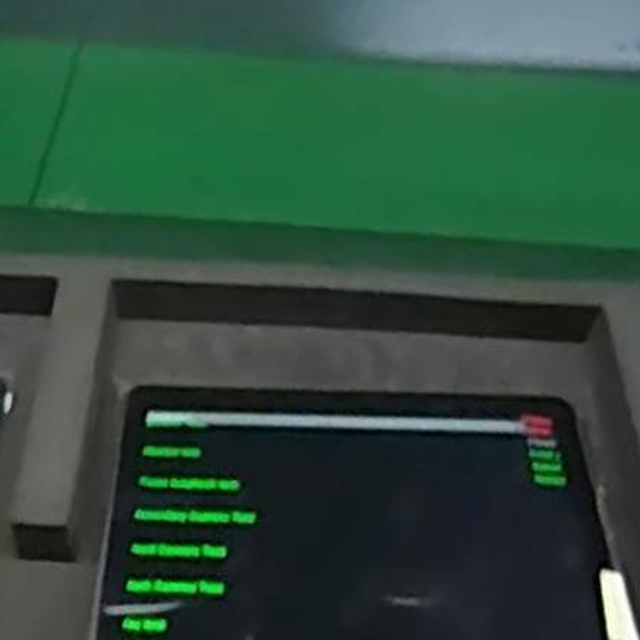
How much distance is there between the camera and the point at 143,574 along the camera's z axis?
1.194ft

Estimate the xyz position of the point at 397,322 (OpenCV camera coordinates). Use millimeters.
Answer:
(30, 0, 448)

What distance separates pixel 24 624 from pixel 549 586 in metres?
0.167

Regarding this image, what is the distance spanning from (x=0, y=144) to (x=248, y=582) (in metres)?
0.265

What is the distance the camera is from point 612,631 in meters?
0.361

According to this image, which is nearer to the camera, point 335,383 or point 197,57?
point 335,383

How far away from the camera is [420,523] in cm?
37.8

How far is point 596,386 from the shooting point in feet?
1.411

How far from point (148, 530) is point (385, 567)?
0.259 ft

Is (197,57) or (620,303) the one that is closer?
(620,303)

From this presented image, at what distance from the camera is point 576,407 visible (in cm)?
42.1

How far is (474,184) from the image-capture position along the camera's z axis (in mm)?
538

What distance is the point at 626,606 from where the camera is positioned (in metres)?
0.367

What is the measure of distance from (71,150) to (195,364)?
0.517ft

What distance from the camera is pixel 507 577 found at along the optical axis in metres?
0.365

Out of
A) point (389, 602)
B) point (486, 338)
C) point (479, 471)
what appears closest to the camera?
point (389, 602)

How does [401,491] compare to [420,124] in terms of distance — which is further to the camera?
[420,124]

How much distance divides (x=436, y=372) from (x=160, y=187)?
0.550ft

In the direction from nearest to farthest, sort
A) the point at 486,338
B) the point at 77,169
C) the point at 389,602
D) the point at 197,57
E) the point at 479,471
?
the point at 389,602 → the point at 479,471 → the point at 486,338 → the point at 77,169 → the point at 197,57

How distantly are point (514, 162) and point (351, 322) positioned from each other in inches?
5.97

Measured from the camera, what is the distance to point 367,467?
394mm

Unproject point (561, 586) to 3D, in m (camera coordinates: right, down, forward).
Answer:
(0.075, 0.083, 0.367)

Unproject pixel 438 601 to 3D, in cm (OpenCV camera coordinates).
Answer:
(3.6, 8.6, 35.8)
